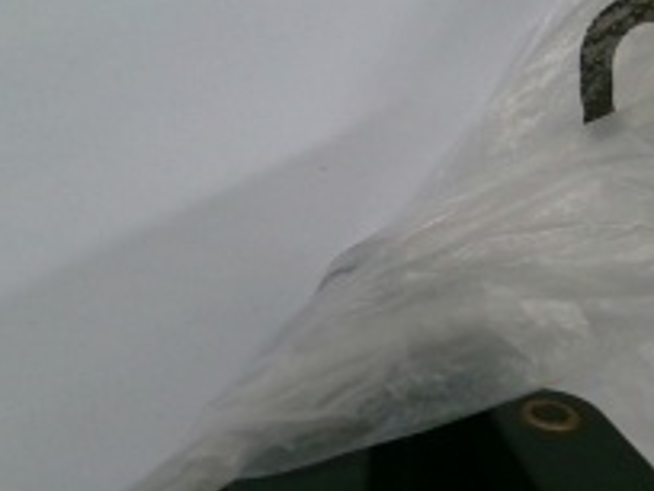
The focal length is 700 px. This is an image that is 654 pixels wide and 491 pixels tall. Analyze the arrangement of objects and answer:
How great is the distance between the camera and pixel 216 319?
10.7 cm

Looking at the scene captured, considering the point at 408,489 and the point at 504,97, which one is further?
the point at 504,97

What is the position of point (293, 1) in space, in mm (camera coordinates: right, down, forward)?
(-6, -45, 131)

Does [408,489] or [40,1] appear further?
[40,1]

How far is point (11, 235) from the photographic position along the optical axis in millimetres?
103

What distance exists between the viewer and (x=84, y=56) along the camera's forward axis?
0.380 ft

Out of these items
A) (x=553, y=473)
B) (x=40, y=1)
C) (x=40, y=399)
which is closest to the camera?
(x=553, y=473)

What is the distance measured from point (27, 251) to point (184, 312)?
0.081 feet

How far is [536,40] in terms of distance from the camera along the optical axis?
0.439ft

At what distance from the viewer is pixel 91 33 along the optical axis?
0.117m

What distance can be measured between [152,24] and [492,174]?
0.063 metres

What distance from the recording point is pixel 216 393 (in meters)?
0.103

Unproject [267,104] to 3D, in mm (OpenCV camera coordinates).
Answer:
(-10, -24, 122)

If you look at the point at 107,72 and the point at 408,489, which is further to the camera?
the point at 107,72

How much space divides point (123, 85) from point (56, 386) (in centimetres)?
5.0

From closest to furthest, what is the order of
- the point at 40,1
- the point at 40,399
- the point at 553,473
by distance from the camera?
the point at 553,473 < the point at 40,399 < the point at 40,1

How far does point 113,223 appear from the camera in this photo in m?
0.108

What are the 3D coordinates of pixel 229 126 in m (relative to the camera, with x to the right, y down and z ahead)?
(-0.017, -0.020, 0.119)

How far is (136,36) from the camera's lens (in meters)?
0.120

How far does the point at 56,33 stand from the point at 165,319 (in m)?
0.051

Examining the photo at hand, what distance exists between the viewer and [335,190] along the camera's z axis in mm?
120

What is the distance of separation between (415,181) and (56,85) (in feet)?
0.198
